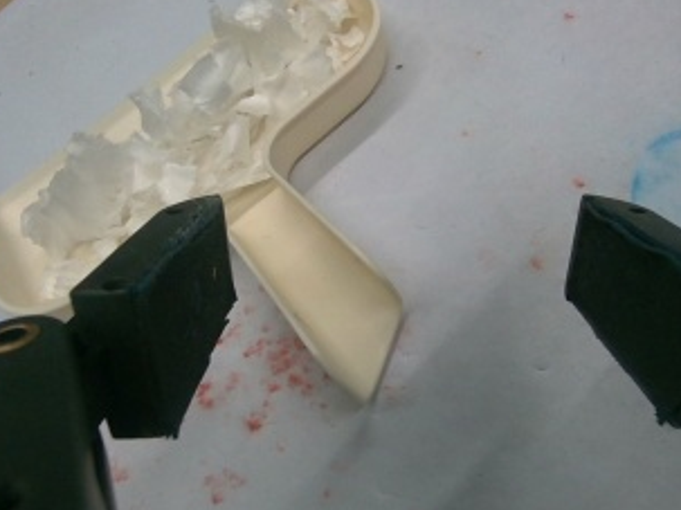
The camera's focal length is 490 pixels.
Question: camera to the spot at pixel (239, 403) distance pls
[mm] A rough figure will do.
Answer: 149

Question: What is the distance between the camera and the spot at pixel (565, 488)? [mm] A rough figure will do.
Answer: 111

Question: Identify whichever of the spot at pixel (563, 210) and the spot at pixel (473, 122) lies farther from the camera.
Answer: spot at pixel (473, 122)

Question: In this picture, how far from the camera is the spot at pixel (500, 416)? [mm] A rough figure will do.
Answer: 123

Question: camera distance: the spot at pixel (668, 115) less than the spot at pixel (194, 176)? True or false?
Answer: True

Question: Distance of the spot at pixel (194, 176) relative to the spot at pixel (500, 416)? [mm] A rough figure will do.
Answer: 127

